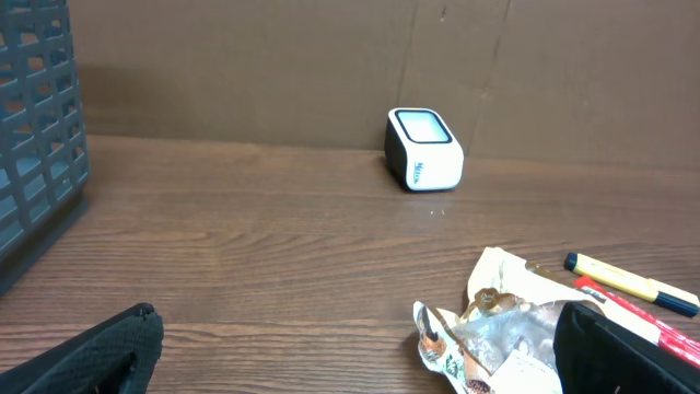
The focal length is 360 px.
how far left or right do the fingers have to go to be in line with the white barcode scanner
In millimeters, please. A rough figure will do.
right: 97
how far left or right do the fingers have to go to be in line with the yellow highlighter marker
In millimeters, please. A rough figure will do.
right: 316
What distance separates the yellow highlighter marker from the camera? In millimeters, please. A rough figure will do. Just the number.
350
